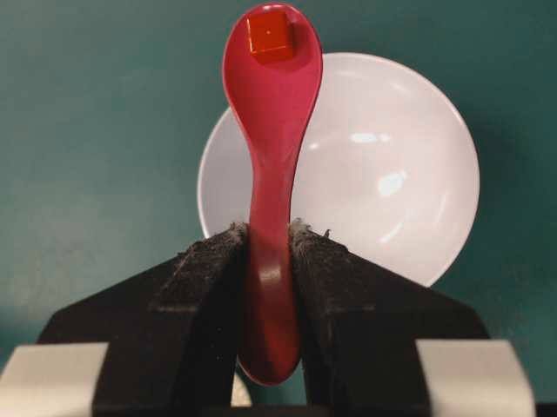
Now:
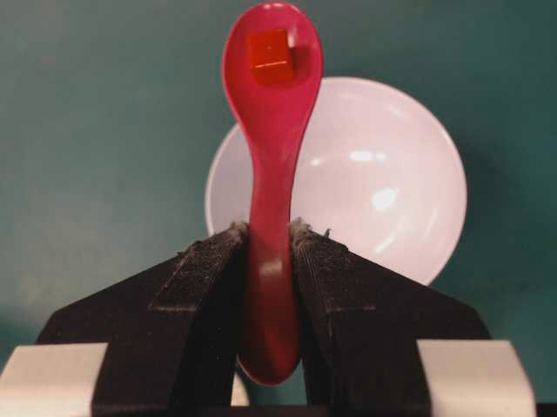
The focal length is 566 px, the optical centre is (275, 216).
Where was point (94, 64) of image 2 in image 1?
[80, 51]
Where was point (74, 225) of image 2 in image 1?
[65, 222]
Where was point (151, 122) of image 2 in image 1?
[142, 109]
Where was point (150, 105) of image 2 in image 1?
[140, 92]
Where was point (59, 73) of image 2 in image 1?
[44, 62]
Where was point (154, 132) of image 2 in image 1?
[145, 120]
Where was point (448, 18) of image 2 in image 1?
out of view
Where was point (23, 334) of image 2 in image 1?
[17, 336]
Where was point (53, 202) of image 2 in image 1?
[43, 199]
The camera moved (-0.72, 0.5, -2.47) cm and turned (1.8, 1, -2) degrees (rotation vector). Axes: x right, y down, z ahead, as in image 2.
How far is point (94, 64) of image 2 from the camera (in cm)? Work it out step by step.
Match in image 1: (80, 51)
Lens distortion: small
Without the rotation = (80, 51) rotated by (-1.8, -1, 2) degrees = (76, 62)
Shift in x = 76 − 94 = -18 px
Pixels from centre = 76 − 275 = -199 px
Depth = (focal length × move right − pixels from centre × move ahead) / shift = (566 × (-0.72) − (-199) × (-2.47)) / (-18) = (-407.52 − 491.53) / (-18) = -899.05 / (-18) = 49.9 cm
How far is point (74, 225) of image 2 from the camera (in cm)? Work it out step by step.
Match in image 1: (65, 222)
Lens distortion: small
Without the rotation = (65, 222) rotated by (-1.8, -1, 2) degrees = (53, 232)
Shift in x = 53 − 74 = -21 px
Pixels from centre = 53 − 275 = -222 px
Depth = (focal length × move right − pixels from centre × move ahead) / shift = (566 × (-0.72) − (-222) × (-2.47)) / (-21) = (-407.52 − 548.34) / (-21) = -955.86 / (-21) = 45.5 cm
